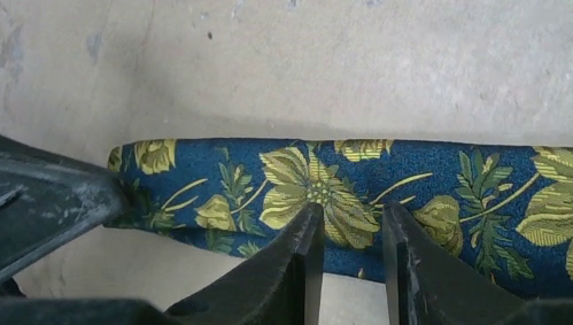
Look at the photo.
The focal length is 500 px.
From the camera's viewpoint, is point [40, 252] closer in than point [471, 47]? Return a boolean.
false
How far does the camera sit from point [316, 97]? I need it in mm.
It's roughly 176 mm from the lens.
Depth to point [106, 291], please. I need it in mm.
Its depth is about 283 mm.
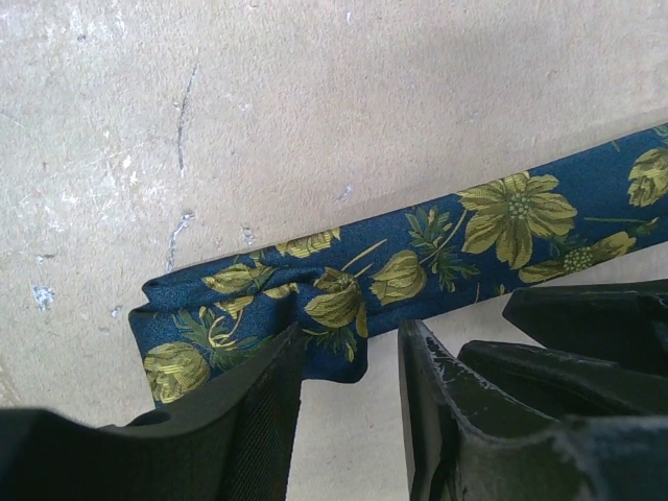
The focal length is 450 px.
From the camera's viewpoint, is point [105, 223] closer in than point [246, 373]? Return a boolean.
false
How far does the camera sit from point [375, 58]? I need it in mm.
It's roughly 154 mm from the lens.
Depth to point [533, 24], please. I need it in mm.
Its depth is about 156 mm.
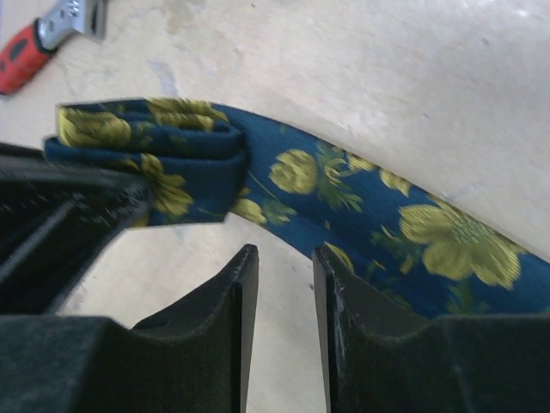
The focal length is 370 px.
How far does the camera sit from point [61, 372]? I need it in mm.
It's roughly 32 mm from the lens.
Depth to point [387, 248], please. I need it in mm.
Its depth is about 150 mm.
